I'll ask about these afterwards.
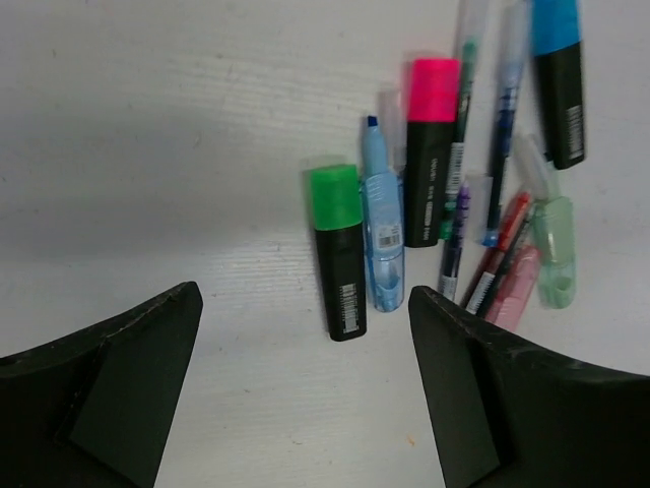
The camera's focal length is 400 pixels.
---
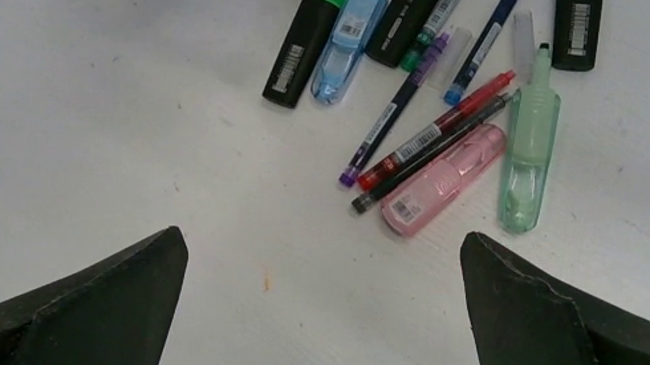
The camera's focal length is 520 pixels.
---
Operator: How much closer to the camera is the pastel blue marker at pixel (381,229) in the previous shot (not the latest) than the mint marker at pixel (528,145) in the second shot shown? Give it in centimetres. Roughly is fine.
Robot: 7 centimeters
